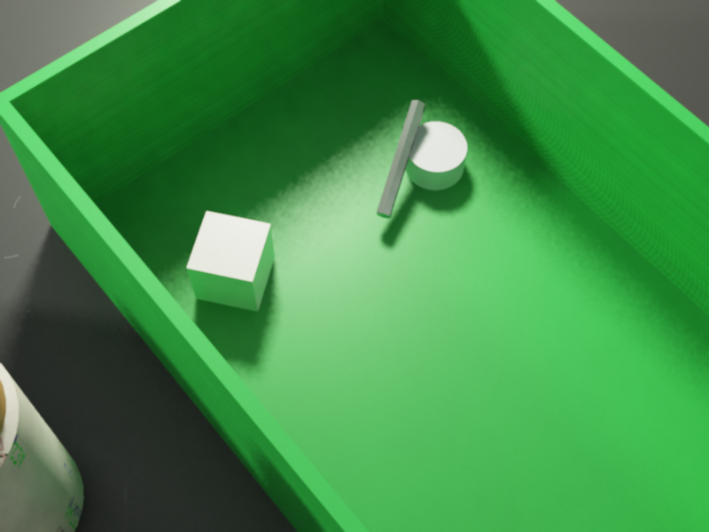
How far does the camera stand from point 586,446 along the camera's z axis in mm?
550

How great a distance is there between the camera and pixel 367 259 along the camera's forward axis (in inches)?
23.75

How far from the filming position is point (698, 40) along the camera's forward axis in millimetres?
685

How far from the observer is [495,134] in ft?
2.118

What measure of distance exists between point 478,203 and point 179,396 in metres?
0.208

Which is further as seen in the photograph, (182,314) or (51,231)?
(51,231)

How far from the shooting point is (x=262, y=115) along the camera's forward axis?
65.2 centimetres

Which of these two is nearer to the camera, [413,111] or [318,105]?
[413,111]

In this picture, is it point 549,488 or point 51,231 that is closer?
point 549,488

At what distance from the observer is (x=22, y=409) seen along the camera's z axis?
438 mm

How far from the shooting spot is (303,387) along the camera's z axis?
22.25 inches

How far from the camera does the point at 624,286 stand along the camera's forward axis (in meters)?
0.595

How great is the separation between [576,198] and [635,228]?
0.147 feet

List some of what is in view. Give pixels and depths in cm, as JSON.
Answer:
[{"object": "block", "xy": [231, 261], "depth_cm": 56.1}]

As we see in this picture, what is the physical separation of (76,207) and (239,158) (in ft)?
0.549

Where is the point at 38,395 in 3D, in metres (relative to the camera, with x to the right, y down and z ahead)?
(-0.172, 0.071, 0.566)

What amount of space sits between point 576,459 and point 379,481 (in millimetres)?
104

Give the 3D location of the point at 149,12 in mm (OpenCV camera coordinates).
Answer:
(-106, -131, 539)
